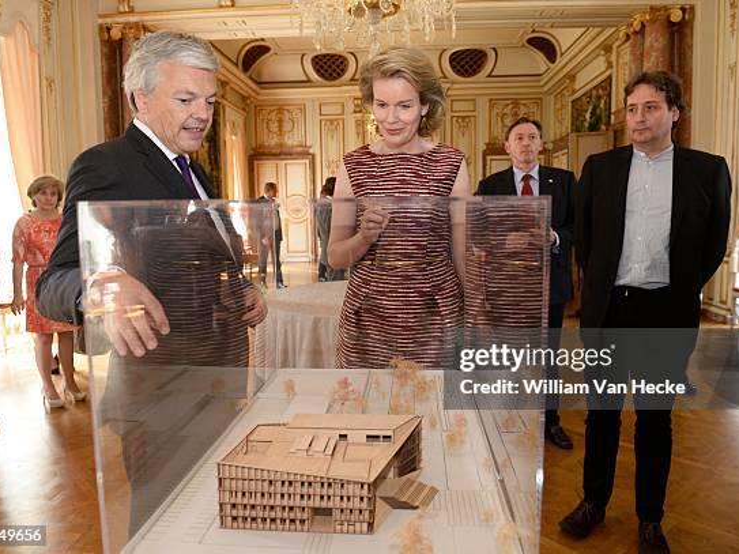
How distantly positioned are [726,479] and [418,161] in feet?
9.26

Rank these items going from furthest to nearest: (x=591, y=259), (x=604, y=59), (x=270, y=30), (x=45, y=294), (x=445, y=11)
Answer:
(x=604, y=59)
(x=270, y=30)
(x=445, y=11)
(x=591, y=259)
(x=45, y=294)

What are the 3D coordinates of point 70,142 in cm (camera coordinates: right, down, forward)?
(-386, -174, 819)

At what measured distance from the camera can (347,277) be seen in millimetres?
1027

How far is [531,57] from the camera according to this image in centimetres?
1502

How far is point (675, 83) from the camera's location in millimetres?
2392

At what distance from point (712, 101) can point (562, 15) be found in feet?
7.41

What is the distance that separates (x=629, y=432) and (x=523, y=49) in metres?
12.7

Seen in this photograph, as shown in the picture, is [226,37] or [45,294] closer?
[45,294]

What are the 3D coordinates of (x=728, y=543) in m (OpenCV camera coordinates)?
(1.44, 1.07, 2.55)

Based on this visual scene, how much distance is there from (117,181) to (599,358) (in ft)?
7.16

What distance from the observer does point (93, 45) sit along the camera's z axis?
8363mm

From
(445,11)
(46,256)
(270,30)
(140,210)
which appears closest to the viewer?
(140,210)

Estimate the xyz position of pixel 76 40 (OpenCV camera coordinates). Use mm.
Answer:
(-3805, -3079, 8254)

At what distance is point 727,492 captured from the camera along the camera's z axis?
304 cm

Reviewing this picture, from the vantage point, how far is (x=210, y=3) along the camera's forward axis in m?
8.47

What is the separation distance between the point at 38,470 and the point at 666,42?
8.31m

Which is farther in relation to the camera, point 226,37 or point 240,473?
point 226,37

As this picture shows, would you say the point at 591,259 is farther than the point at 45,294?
Yes

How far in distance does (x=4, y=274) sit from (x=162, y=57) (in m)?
6.34

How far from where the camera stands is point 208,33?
9.25 meters

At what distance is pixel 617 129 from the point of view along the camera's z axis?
9981mm

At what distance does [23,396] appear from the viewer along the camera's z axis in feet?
16.5
